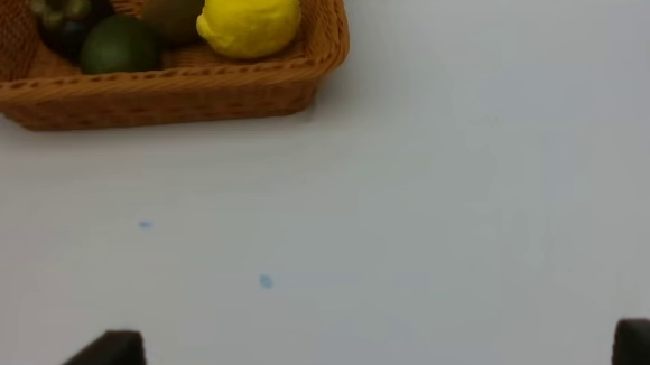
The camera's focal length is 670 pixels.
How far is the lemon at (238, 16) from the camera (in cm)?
54.8
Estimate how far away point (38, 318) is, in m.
0.427
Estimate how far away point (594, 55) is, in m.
0.609
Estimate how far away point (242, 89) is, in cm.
49.2
